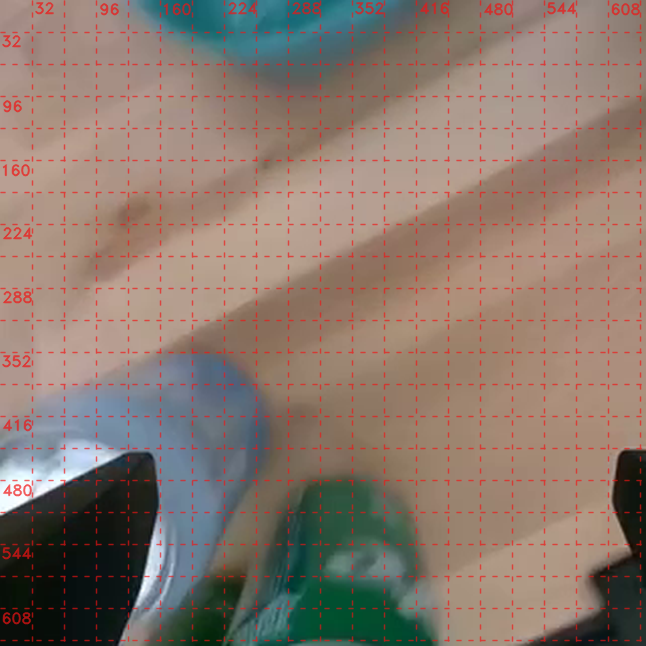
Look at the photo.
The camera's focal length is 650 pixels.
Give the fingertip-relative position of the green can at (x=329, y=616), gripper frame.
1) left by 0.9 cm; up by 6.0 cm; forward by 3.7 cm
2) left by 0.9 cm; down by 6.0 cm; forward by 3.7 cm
2) left by 0.9 cm; down by 6.0 cm; forward by 3.7 cm
